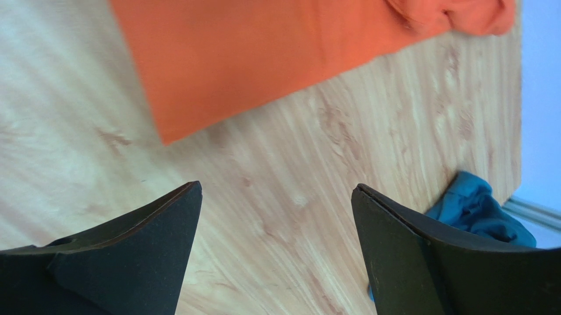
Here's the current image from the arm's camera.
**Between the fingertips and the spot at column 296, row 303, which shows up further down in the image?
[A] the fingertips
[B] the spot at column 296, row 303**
[B]

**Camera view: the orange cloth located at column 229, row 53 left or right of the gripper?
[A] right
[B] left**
[B]

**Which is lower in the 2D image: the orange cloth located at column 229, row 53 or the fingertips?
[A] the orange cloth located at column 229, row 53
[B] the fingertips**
[B]

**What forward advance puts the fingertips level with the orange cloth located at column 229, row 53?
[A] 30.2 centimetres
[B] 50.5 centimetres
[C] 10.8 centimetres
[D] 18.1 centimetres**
[C]

